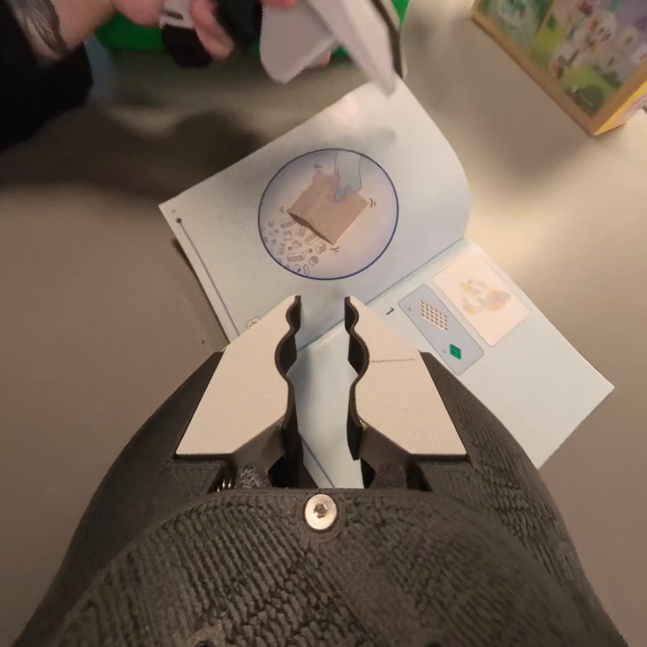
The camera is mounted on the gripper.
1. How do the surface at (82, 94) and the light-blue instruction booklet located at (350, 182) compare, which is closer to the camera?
It's the light-blue instruction booklet located at (350, 182).
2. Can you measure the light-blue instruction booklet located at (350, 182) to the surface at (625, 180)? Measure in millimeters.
The distance is about 236 mm.
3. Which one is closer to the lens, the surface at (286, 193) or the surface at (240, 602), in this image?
Pretty sure it's the surface at (240, 602).
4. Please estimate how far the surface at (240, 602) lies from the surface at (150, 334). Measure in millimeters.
Looks like 154 mm.
